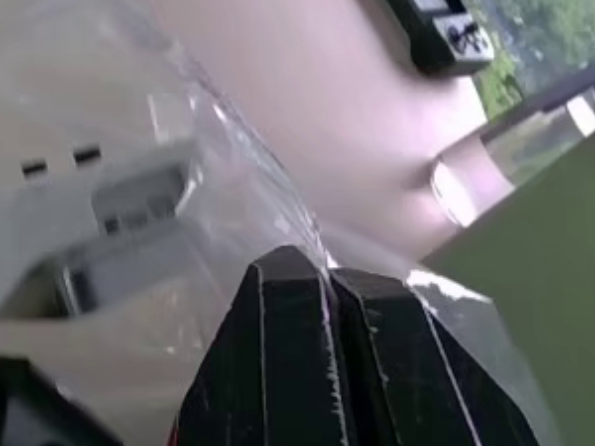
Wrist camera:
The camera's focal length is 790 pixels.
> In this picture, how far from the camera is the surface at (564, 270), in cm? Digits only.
29.5
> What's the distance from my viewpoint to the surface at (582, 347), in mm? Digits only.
285
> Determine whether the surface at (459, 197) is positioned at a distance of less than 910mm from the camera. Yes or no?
yes
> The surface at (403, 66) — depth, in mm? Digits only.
594
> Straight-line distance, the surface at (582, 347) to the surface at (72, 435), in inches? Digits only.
8.3
